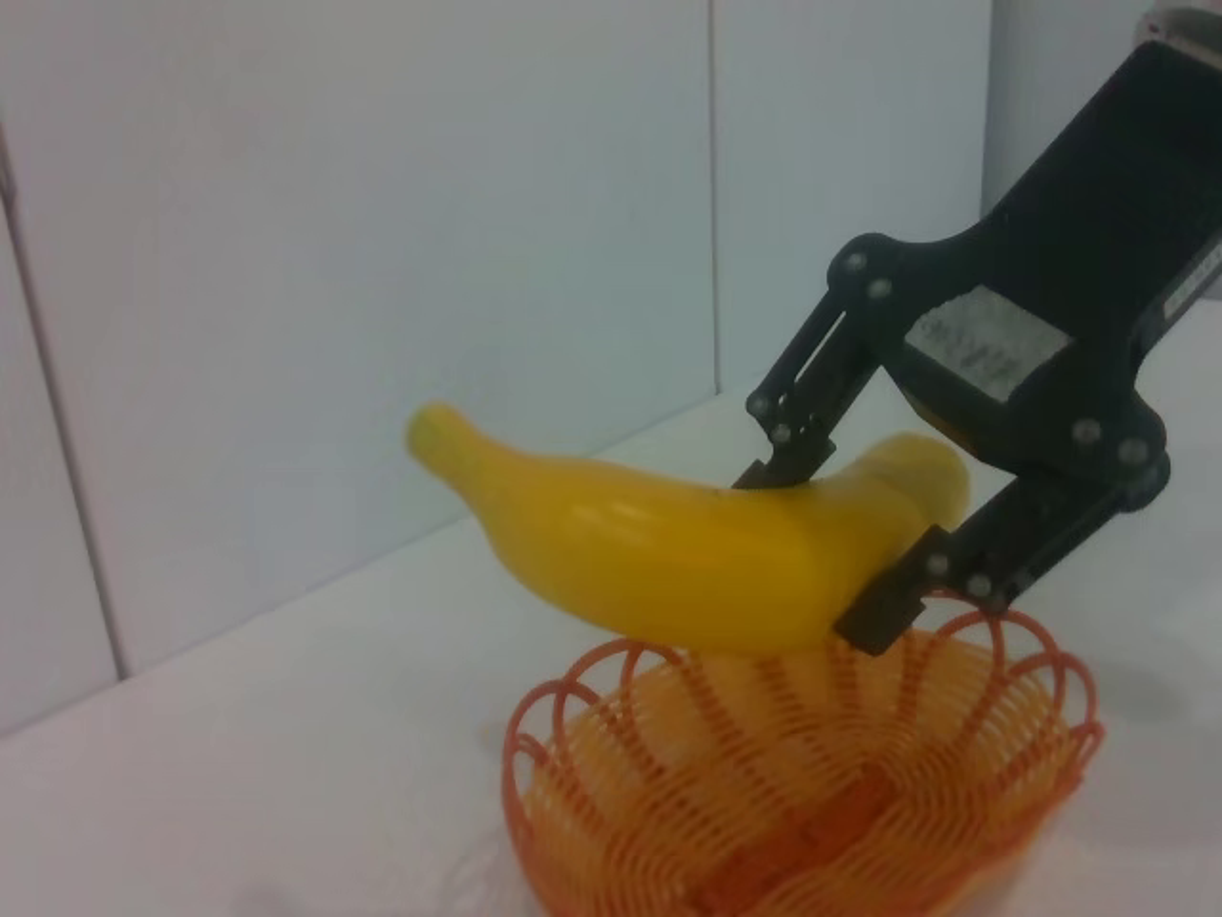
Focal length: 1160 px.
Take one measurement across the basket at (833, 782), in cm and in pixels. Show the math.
True size ≈ 15.0 cm
Edges: (503, 800), (1093, 753)
Apparent size = √((1093 - 503)² + (800 - 753)²) = 592 px
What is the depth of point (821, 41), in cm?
69.6
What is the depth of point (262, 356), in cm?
44.7
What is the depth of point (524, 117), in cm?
52.3
